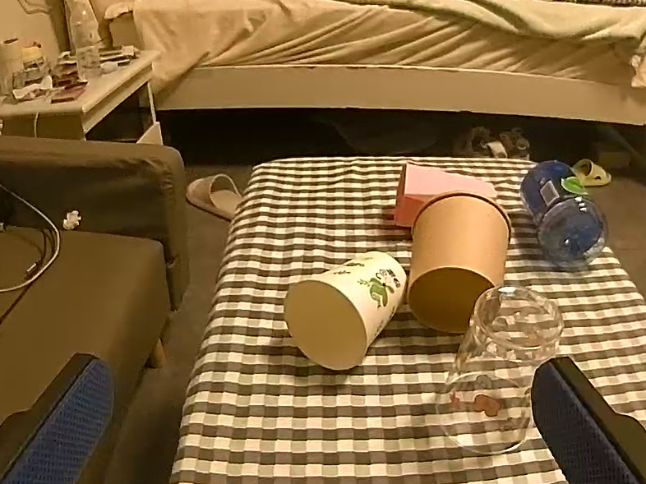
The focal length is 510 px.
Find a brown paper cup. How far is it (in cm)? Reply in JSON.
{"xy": [461, 232], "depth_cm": 37.9}
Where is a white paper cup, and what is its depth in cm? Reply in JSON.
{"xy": [338, 311], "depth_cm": 33.8}
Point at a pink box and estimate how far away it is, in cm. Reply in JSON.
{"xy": [420, 177], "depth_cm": 48.7}
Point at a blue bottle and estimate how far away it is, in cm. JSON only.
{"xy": [570, 225], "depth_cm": 43.9}
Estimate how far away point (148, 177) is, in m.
0.846
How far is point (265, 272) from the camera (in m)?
0.457
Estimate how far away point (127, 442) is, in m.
0.820
